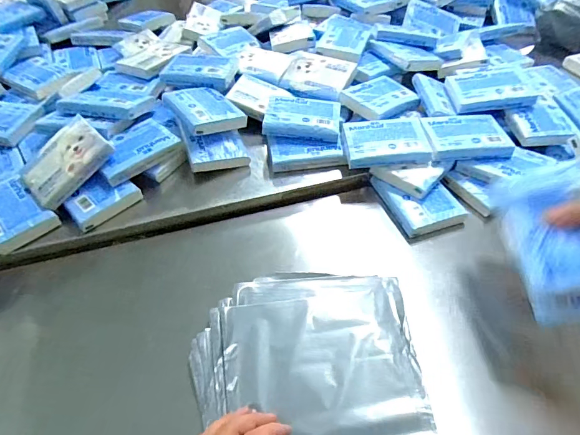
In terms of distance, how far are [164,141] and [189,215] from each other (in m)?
0.116

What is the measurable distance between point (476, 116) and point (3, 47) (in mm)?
817

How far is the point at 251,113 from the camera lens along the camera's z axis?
1.999 feet

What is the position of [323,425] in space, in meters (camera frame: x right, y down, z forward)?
(0.031, 0.195, 0.356)

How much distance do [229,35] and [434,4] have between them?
0.429 metres

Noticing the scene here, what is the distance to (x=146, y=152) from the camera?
533 mm

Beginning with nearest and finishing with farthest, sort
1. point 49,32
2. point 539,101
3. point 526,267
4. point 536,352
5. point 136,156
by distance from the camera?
point 526,267, point 536,352, point 136,156, point 539,101, point 49,32

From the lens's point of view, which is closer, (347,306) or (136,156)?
(347,306)

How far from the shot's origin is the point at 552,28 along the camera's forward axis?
0.770 metres

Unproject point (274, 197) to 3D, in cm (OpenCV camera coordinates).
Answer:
(-2.3, -2.9, 55.6)

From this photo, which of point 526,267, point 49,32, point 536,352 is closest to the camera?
point 526,267

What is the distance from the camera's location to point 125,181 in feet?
1.718

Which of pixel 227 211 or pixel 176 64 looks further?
pixel 176 64

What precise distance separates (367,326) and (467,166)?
0.294 meters

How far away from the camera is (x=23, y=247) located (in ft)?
1.580

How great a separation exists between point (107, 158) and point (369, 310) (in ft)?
1.287

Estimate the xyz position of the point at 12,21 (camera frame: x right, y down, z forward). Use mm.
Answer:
(-569, -402, 777)

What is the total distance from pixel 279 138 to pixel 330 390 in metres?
0.353

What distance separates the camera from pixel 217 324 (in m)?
0.418

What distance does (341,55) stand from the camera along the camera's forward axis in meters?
0.670

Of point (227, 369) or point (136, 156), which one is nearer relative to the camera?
point (227, 369)

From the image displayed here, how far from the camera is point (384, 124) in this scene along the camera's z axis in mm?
567

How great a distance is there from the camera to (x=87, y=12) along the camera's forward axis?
0.842 metres
